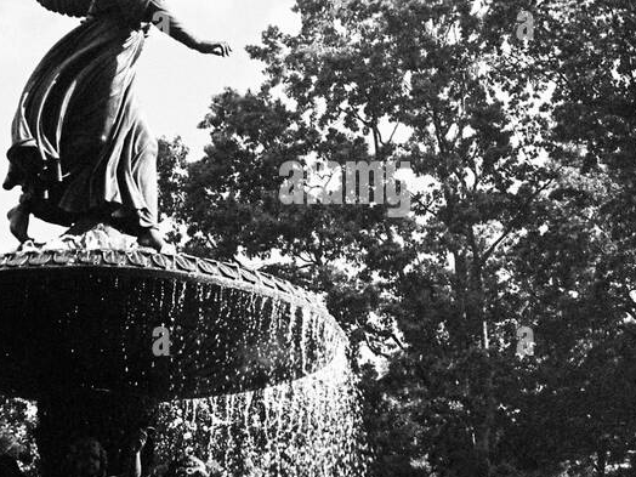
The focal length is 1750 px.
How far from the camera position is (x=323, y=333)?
41.6 ft

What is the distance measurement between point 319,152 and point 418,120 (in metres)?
1.74

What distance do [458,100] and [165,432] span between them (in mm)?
8709

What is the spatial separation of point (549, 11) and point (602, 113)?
7.06ft

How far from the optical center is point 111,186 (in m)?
12.5

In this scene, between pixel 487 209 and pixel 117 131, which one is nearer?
pixel 117 131

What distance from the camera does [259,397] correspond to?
50.0ft

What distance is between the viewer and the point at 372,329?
28.3 meters

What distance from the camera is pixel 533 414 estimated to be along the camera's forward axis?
27354mm

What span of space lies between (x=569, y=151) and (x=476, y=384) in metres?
4.23

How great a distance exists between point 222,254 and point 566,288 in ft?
18.8

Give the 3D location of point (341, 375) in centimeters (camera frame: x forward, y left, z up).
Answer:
(1485, -20, -116)

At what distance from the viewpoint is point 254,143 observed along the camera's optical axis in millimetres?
29882

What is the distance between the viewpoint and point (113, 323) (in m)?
11.7

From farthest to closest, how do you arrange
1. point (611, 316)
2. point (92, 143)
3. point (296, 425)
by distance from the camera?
point (611, 316)
point (296, 425)
point (92, 143)

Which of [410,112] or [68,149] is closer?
[68,149]

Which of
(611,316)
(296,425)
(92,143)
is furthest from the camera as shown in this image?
(611,316)

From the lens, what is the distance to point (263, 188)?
29221 mm

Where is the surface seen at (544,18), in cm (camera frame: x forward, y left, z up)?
(2881, -373, 362)

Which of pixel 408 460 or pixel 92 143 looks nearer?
pixel 92 143

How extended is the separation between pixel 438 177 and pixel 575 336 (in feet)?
12.6

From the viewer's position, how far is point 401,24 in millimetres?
30127

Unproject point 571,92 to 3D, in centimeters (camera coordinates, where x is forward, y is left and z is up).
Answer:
(2791, -404, 233)
